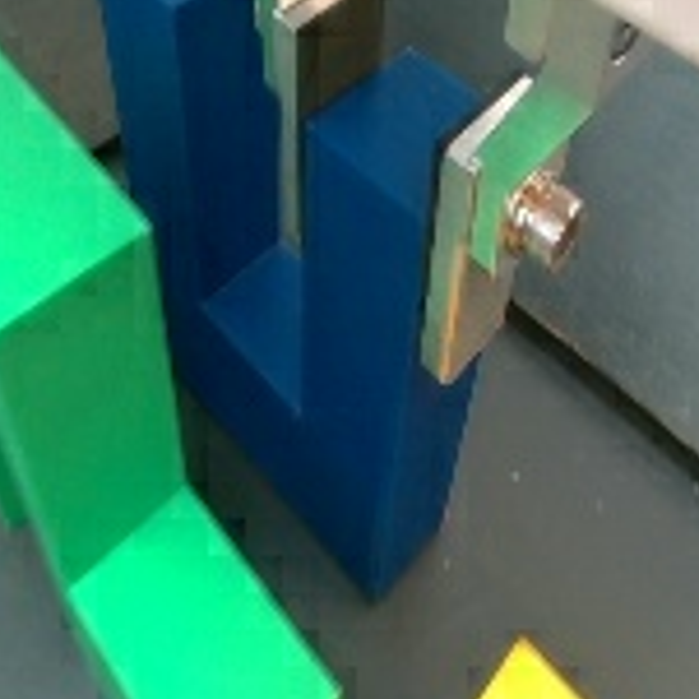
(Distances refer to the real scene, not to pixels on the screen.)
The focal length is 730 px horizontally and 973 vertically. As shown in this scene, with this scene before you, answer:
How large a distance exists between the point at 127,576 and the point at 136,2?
0.096 m

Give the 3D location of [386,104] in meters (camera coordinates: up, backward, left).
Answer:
(0.036, -0.144, -0.007)

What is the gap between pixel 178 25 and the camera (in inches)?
6.33

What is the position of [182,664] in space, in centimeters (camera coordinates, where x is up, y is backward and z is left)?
(-4.6, -13.9, 3.3)

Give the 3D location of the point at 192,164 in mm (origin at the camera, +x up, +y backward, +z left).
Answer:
(34, -180, 39)

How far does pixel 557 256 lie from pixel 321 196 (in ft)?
0.167

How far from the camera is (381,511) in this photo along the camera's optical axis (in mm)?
175

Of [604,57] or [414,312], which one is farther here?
[414,312]

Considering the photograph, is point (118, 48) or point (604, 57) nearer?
point (604, 57)

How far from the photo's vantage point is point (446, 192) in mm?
118

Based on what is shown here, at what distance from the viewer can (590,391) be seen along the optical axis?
0.244 metres

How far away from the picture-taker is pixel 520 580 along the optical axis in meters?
0.205

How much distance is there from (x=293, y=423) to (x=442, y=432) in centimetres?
4.0

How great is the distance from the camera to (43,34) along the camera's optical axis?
0.895 feet

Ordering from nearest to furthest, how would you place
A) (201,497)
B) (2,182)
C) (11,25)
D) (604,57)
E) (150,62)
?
(604,57) < (2,182) < (150,62) < (201,497) < (11,25)

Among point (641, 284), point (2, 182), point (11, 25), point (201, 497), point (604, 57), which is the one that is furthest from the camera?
point (11, 25)

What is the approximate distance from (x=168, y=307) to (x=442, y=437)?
0.303 feet

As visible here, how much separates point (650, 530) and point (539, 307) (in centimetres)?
6.5

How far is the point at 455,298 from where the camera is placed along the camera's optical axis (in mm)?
126

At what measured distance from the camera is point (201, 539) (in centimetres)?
15.3

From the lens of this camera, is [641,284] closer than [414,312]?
No

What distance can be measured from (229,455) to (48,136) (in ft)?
0.351

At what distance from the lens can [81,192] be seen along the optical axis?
12.3 cm
